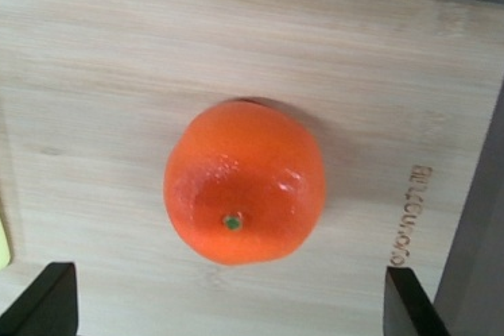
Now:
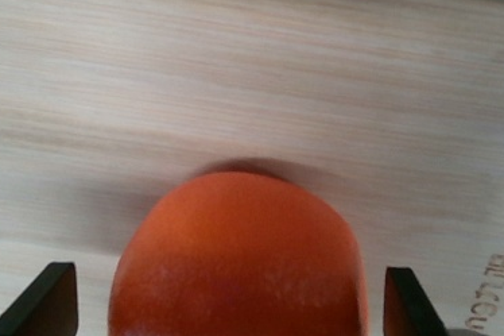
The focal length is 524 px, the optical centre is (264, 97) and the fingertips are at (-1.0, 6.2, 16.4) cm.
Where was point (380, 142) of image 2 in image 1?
[332, 85]
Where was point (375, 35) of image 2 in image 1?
[323, 16]
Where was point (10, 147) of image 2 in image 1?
[100, 93]
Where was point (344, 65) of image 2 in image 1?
[306, 34]
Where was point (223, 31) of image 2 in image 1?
[232, 15]
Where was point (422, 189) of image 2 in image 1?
[361, 117]
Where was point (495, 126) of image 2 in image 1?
[403, 73]
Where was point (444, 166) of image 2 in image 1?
[373, 101]
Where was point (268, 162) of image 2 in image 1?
[261, 99]
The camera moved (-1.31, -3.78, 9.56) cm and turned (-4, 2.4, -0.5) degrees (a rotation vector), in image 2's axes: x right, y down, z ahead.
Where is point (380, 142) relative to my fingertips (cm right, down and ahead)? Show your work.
Same point in image 1: (332, 85)
Lens distortion: small
With the camera's turn undone = (332, 85) rotated by (4, -2.4, 0.5) degrees = (310, 49)
Disparity in y = 49 − 142 = -93 px
Pixels from centre = 49 − 97 = -48 px
Depth = (focal length × move down − pixels from centre × move ahead) ÷ disparity = (524 × (-3.78) − (-48) × 9.56) ÷ (-93) = (-1980.72 − (-458.88)) ÷ (-93) = -1521.84 ÷ (-93) = 16.4 cm
Right of the camera = (x − centre x) × depth ÷ focal length = (380 − 264) × 16.4 ÷ 524 = 3.6 cm
Down from the camera = (y − centre y) × depth ÷ focal length = (142 − 97) × 16.4 ÷ 524 = 1.4 cm
Offset = (right, down, depth) − fingertips = (3.6, 1.4, 16.4) − (-1.0, 6.2, 16.4) = (4.6, -4.8, 0.0) cm
Would the fingertips close on that exact spot? no
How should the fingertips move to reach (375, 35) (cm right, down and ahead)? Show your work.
Same point in image 1: (323, 16)
Lens distortion: small
With the camera's turn undone = (323, 16) rotated by (4, -2.4, 0.5) degrees = (302, -21)
Disparity in x = 302 − 375 = -73 px
Pixels from centre = 302 − 264 = 38 px
Depth = (focal length × move right − pixels from centre × move ahead) ÷ disparity = (524 × (-1.31) − 38 × 9.56) ÷ (-73) = (-686.44 − 363.28) ÷ (-73) = -1049.72 ÷ (-73) = 14.4 cm
Right of the camera = (x − centre x) × depth ÷ focal length = (375 − 264) × 14.4 ÷ 524 = 3.1 cm
Down from the camera = (y − centre y) × depth ÷ focal length = (35 − 97) × 14.4 ÷ 524 = -1.7 cm
Offset = (right, down, depth) − fingertips = (3.1, -1.7, 14.4) − (-1.0, 6.2, 16.4) = (4.1, -7.9, -2.0) cm
Would the fingertips close on that exact spot? no
